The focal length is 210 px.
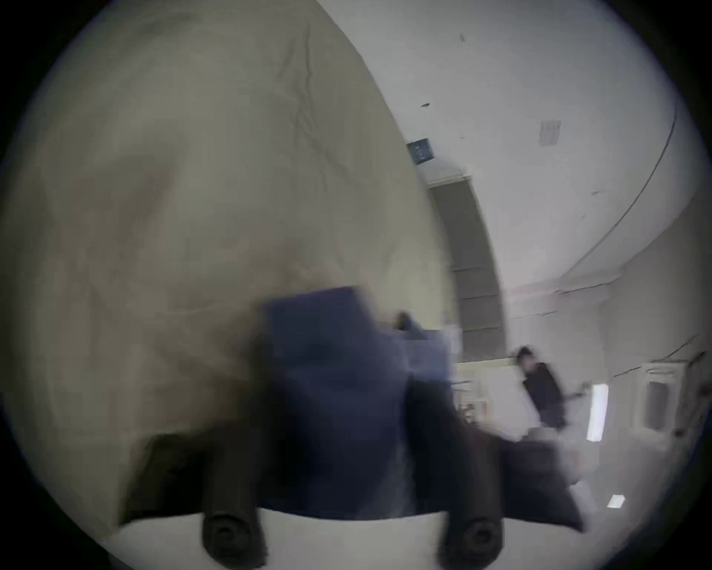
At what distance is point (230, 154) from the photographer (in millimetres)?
80

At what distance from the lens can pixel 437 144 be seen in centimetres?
101.0

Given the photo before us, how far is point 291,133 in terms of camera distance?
0.121 m

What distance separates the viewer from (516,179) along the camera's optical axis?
115.2 centimetres

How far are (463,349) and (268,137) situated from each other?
1095 millimetres

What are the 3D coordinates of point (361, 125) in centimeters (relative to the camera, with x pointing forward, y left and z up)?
(26.2, -0.7, 24.4)

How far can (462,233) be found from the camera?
1090 mm

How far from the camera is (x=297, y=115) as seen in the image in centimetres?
12.7

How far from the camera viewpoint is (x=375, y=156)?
0.299 m

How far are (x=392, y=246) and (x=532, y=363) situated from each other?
24.6cm

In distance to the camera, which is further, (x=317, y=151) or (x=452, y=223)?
(x=452, y=223)

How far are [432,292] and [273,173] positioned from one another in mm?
523

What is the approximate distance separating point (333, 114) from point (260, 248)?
0.643 ft

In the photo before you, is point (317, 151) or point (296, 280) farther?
point (317, 151)

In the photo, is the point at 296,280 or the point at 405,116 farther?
the point at 405,116

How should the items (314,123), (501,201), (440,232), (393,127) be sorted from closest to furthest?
(314,123)
(393,127)
(440,232)
(501,201)

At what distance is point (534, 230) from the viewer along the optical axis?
5.710 ft

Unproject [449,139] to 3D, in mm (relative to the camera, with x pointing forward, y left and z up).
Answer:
(961, -544, 858)

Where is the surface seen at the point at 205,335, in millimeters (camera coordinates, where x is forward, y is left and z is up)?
(68, 59, -20)

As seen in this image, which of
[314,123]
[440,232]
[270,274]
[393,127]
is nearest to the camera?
[270,274]

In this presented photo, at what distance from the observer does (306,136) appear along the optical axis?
0.138m

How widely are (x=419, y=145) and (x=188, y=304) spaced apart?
4.439 ft

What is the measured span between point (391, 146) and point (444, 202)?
2.938ft
